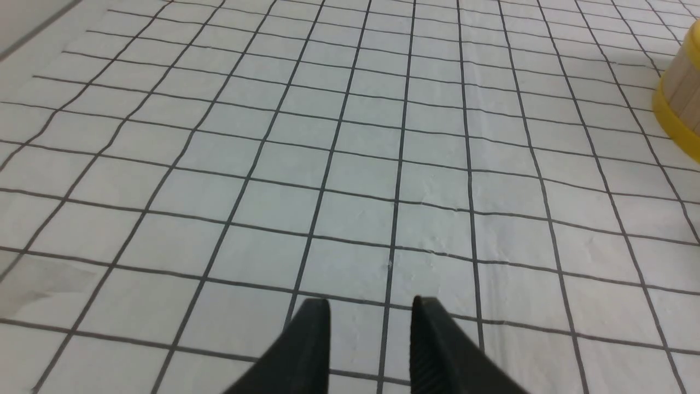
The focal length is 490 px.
Operator: What's the depth of pixel (0, 187) in this frame?
Robot: 12.2 inches
Operator: Guess how far pixel (624, 205) is from the lens.
Robot: 13.5 inches
Operator: Let me know the depth of pixel (311, 135).
Robot: 14.7 inches
Operator: i need the depth for pixel (186, 75)
Robot: 16.4 inches
